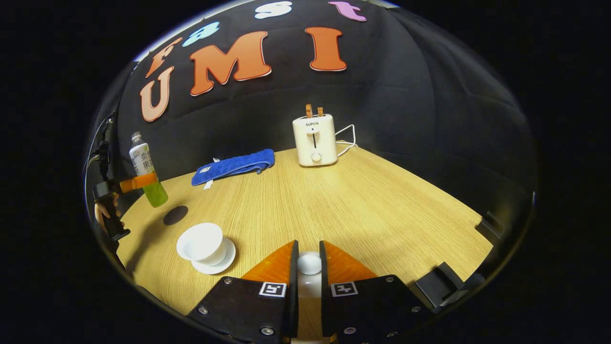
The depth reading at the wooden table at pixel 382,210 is 0.249 m.
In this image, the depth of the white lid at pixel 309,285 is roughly 0.083 m.
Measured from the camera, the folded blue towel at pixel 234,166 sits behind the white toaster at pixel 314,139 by 0.080 m.
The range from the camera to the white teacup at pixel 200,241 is 0.156 m.
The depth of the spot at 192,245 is 0.147 m.
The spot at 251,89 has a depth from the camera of 0.537 m.
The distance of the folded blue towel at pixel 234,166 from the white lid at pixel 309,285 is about 0.543 m.
